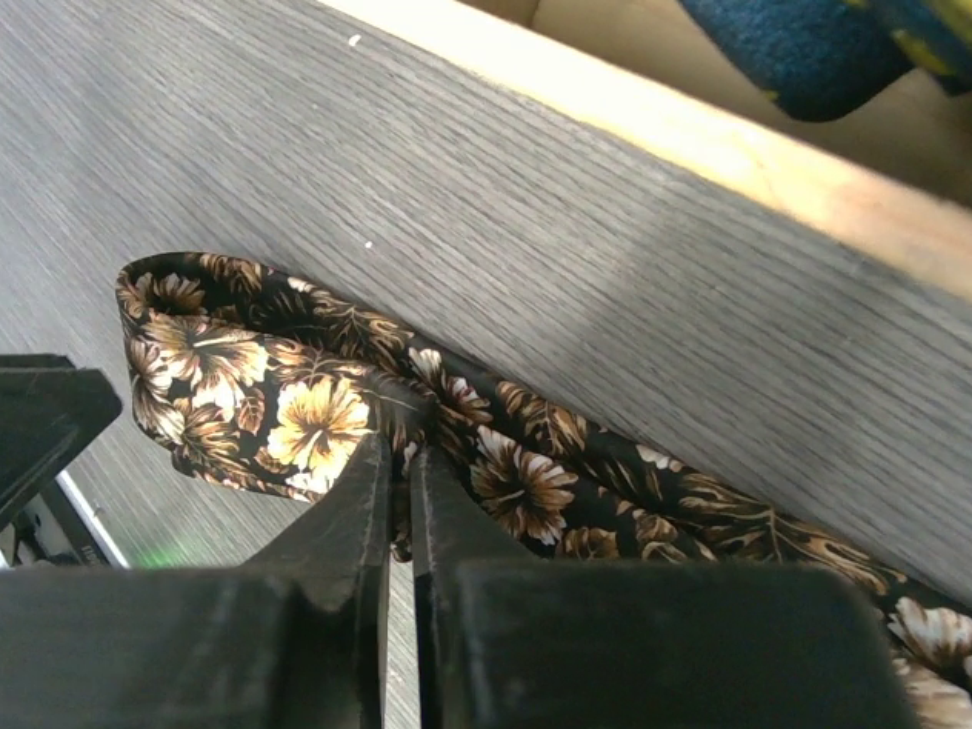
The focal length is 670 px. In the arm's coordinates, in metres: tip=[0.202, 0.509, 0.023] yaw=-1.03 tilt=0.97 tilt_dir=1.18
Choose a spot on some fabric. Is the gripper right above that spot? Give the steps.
Fabric: pixel (277, 369)
Spot straight below the gripper: (426, 450)
Gap right in the picture ≈ -0.025 m
Gap up in the picture ≈ 0.019 m
Picture right, in the arm's axes = (cos(yaw), sin(yaw)) = (cos(-1.03), sin(-1.03)) = (0.515, -0.857)
Picture up, in the arm's axes = (-sin(yaw), cos(yaw)) = (0.857, 0.515)
Move = gap right * picture right + gap up * picture up = -0.025 * (0.515, -0.857) + 0.019 * (0.857, 0.515) = (0.003, 0.031) m
Goal = tip + move = (0.202, 0.509) + (0.003, 0.031) = (0.205, 0.540) m
Distance to move = sqrt(0.003^2 + 0.031^2) = 0.031 m
Lined up (within 0.02 m)? 0.031 >= 0.02, so no
